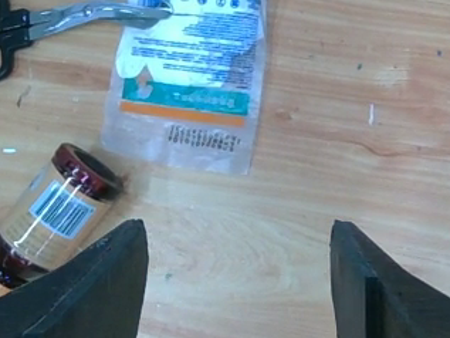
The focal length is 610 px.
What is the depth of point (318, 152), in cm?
35.5
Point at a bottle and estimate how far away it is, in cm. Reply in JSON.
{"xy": [39, 236], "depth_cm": 33.3}
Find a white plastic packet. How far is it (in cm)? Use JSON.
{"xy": [185, 91], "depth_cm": 37.0}
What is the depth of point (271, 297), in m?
0.349
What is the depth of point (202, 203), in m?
0.363
